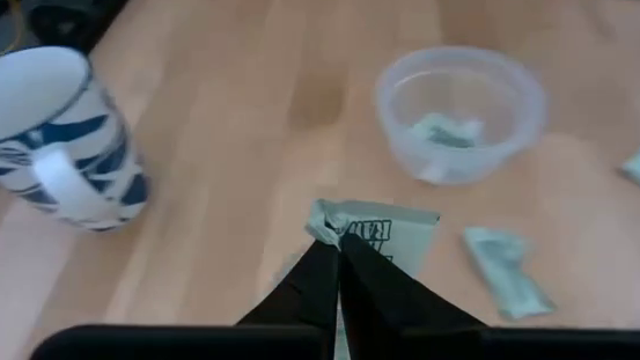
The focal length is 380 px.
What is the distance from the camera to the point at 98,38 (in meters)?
0.417

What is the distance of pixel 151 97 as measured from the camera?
13.84 inches

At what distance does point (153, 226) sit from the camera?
0.864 ft

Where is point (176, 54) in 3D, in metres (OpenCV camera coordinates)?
(-0.152, -0.132, 0.392)

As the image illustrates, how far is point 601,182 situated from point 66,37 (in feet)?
1.707

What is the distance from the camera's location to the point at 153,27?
0.429 metres

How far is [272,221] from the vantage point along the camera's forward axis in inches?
10.27

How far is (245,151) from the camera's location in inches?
11.92

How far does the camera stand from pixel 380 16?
0.409m

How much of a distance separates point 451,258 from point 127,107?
0.308 metres

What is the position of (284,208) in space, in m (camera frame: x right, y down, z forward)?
(-0.026, 0.021, 0.267)

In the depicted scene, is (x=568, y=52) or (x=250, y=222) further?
(x=568, y=52)

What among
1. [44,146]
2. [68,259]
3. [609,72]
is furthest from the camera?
[609,72]

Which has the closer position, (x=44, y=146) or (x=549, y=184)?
(x=44, y=146)

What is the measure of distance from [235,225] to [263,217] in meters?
0.020

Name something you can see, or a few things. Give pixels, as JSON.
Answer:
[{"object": "light green Stevia packet", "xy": [380, 235]}]

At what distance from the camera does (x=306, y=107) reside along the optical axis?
0.330 m

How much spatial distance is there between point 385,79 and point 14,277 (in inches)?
11.39
